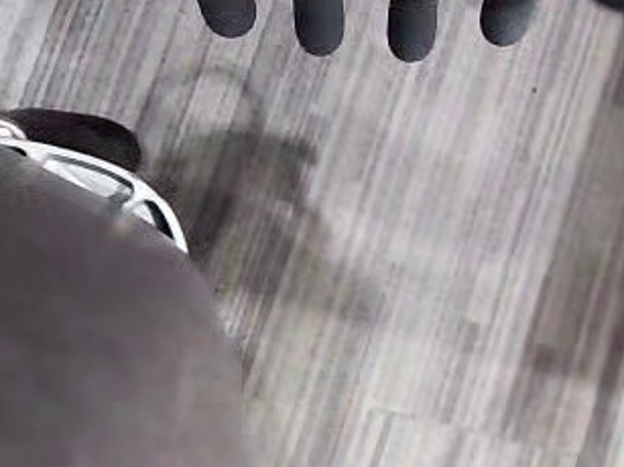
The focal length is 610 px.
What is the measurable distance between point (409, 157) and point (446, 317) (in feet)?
0.582

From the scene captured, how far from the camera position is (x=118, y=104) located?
0.557 m

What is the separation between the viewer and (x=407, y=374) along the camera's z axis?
0.654 m

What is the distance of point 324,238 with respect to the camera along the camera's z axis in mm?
619

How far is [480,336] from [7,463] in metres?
0.628

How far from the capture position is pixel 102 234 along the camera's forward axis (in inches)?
5.29

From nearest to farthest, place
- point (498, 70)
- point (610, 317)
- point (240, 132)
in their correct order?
point (240, 132) < point (498, 70) < point (610, 317)

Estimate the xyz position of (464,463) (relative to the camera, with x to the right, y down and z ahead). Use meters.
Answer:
(0.169, 0.252, 0.682)

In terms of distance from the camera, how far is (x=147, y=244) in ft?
0.473

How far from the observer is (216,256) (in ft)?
1.949

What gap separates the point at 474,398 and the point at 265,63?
41.9 centimetres

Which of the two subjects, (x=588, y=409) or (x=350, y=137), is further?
(x=588, y=409)

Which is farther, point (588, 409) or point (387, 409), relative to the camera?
point (588, 409)

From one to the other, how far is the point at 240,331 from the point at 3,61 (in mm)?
305

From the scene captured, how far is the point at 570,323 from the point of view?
2.292ft

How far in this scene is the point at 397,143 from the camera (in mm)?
628

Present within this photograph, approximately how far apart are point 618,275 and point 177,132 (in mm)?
526

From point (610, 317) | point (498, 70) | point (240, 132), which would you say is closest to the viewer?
point (240, 132)

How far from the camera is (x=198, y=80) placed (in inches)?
22.56

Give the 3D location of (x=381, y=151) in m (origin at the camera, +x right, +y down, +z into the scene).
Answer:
(0.071, -0.085, 0.624)

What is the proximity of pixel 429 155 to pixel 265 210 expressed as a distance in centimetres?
18.2

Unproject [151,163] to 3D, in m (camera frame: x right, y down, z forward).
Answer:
(-0.141, -0.064, 0.570)
